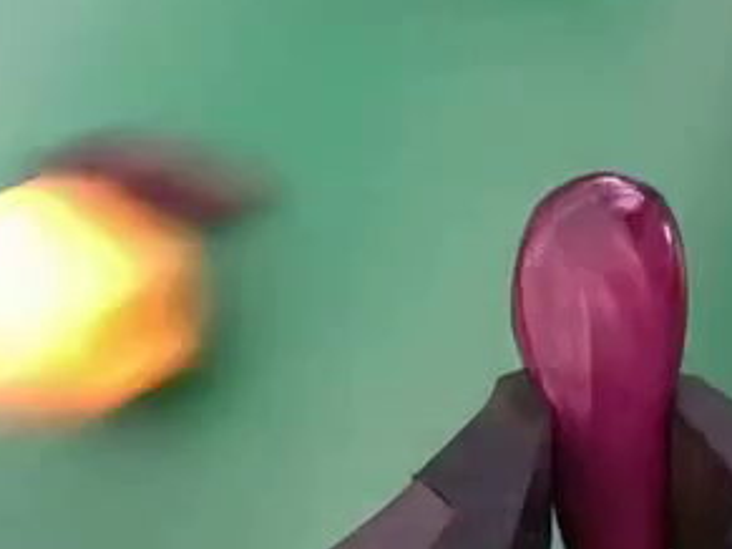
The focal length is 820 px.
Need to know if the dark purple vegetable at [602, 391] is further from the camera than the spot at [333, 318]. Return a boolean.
False

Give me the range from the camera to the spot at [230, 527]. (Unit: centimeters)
21.5cm

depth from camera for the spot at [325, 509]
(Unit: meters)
0.210m

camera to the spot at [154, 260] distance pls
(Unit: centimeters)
22.1cm

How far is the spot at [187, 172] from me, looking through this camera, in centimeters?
26.2cm

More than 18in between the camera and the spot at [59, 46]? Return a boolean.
False

